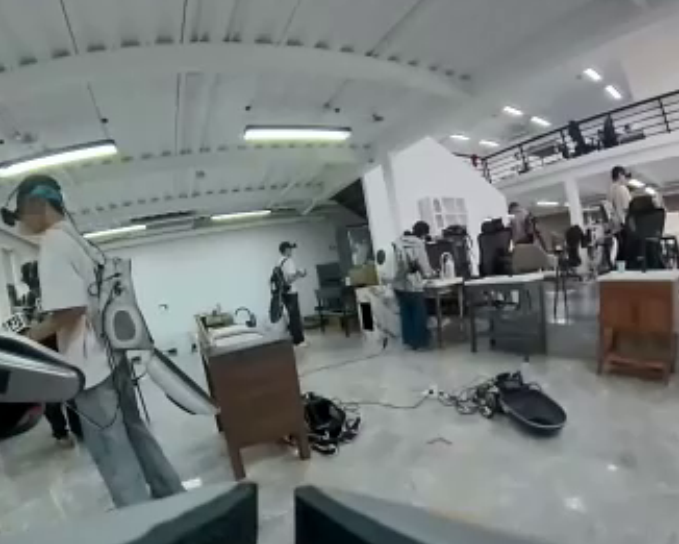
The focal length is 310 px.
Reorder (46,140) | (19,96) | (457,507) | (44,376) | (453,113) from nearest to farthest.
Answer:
1. (44,376)
2. (457,507)
3. (19,96)
4. (46,140)
5. (453,113)

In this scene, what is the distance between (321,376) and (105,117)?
3.426 meters

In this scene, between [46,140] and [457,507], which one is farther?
[46,140]

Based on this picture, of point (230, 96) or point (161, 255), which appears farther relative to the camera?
point (161, 255)

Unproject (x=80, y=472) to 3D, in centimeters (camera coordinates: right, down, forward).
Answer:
(-175.8, 135.2, 142.4)

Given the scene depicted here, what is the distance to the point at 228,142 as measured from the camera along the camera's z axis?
3656 millimetres

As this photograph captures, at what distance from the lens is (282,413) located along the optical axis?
1619 mm

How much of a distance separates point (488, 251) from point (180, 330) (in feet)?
15.054

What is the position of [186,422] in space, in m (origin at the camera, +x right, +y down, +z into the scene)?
(-1.321, 1.308, 2.336)

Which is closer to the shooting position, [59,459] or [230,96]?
[59,459]

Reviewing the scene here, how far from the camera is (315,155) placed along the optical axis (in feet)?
14.740

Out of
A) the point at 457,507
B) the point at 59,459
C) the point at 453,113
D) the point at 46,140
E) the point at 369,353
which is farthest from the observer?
the point at 369,353

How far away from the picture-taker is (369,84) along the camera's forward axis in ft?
10.431

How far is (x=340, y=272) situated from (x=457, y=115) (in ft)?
9.690

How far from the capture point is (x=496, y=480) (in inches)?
51.15

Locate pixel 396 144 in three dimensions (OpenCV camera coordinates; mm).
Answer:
(820, -1764, 4434)

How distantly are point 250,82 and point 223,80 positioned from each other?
0.257 metres

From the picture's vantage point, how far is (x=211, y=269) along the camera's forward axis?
4707 millimetres

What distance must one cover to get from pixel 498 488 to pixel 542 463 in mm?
329

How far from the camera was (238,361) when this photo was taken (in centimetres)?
151.7

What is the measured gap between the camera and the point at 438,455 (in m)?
1.598

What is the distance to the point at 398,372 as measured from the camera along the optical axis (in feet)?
10.445

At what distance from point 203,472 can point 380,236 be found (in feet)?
14.812
